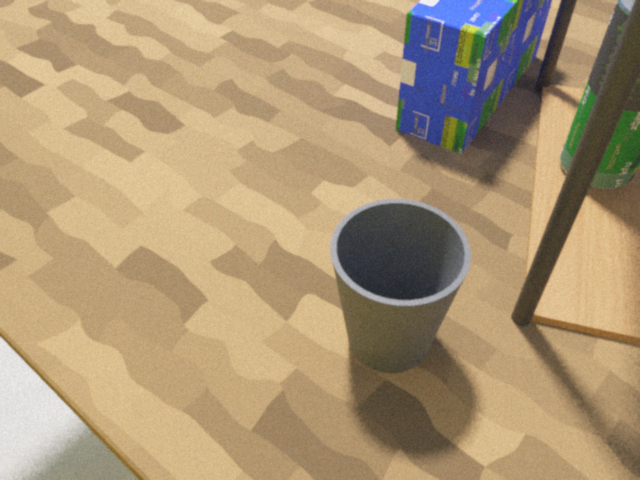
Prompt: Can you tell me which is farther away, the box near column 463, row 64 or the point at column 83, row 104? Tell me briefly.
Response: It's the point at column 83, row 104.

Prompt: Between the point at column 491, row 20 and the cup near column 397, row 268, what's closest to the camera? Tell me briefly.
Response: Closer: the cup near column 397, row 268

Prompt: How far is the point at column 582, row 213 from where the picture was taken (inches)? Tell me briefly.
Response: 17 in or so.

